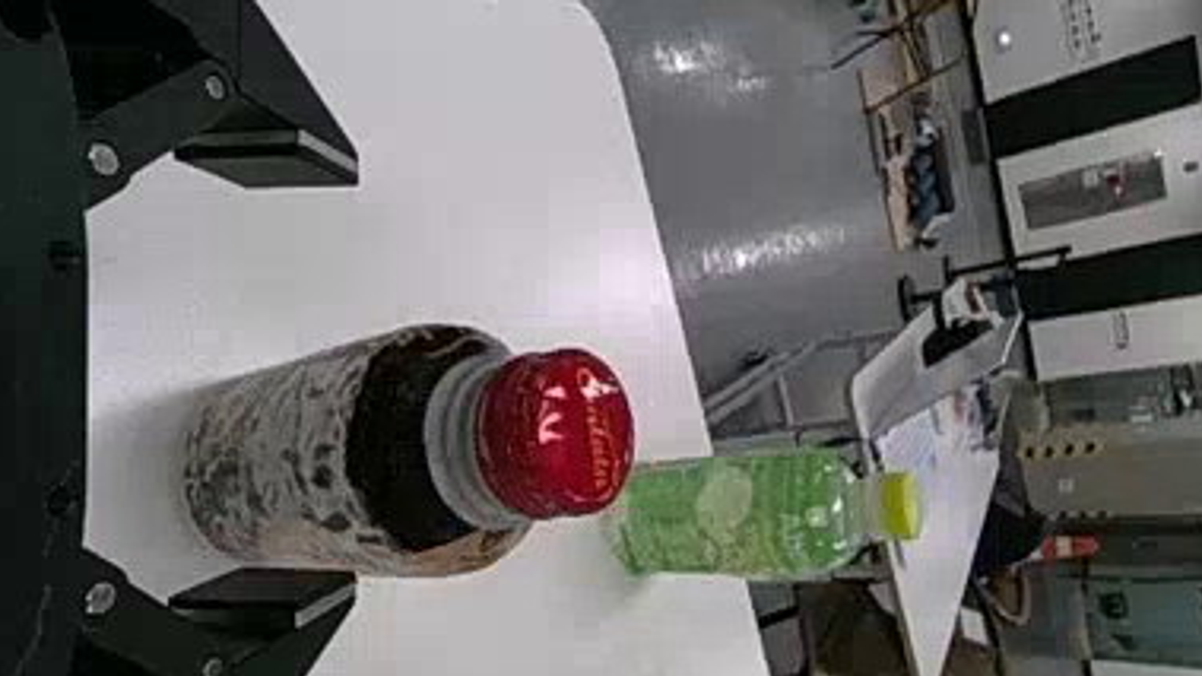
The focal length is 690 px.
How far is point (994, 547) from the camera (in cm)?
188.3
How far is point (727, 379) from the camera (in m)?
2.26
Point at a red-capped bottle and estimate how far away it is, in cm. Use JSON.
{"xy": [385, 455], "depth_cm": 14.8}
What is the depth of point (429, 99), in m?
0.30
